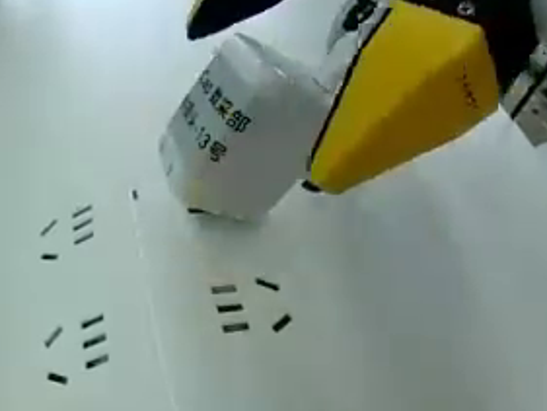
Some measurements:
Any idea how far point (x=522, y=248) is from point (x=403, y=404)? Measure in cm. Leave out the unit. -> 11.3
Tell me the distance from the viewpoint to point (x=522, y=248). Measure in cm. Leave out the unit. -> 18.5
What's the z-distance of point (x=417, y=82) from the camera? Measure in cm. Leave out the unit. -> 7.5
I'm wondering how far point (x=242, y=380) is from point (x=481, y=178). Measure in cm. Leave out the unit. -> 18.4
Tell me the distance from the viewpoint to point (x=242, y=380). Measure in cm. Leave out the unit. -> 10.3
